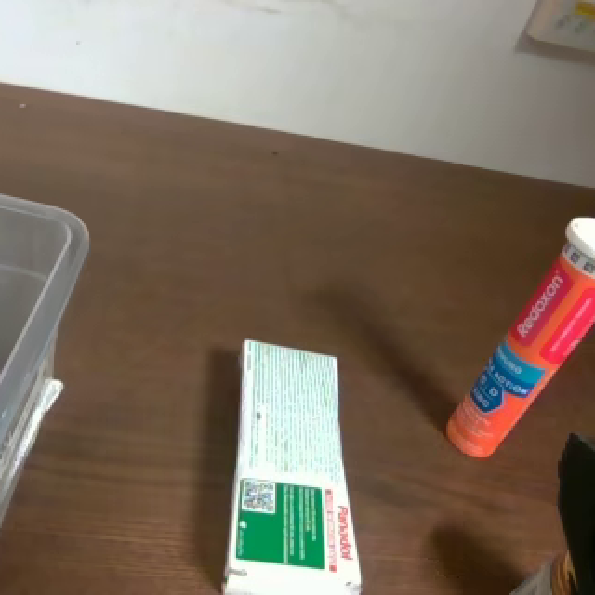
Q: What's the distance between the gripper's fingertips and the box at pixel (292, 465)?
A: 17.2 centimeters.
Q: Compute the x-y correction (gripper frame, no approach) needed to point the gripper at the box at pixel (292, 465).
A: 3.0 centimeters right; 11.5 centimeters down.
